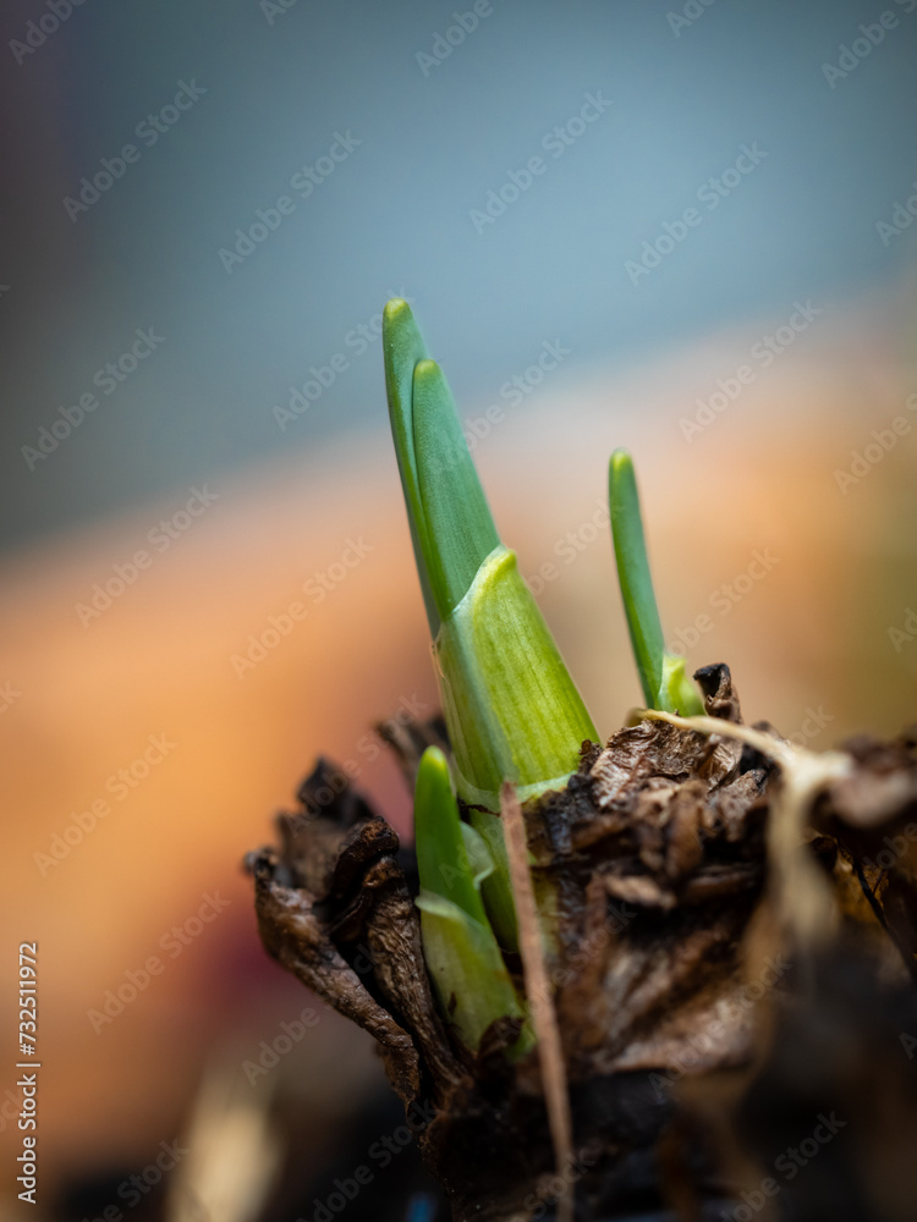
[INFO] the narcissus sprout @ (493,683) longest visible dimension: 5 centimeters
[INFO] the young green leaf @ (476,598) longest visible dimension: 4 centimeters
